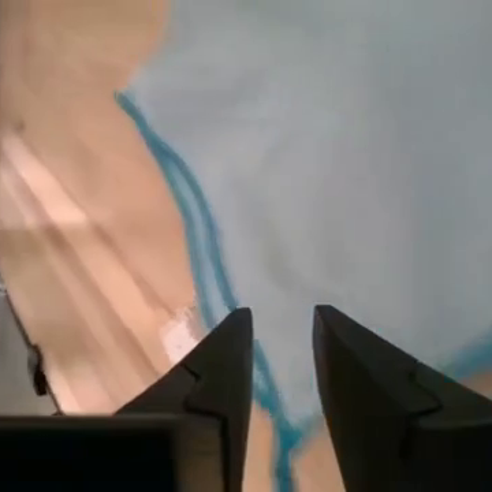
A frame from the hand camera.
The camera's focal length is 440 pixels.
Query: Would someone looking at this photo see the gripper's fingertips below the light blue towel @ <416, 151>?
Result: Yep
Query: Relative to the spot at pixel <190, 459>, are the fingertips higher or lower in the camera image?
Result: Higher
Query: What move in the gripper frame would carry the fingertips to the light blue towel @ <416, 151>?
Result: Right 0.046 metres, up 0.036 metres, forward 0.047 metres
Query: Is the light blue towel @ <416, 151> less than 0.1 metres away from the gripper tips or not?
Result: Yep
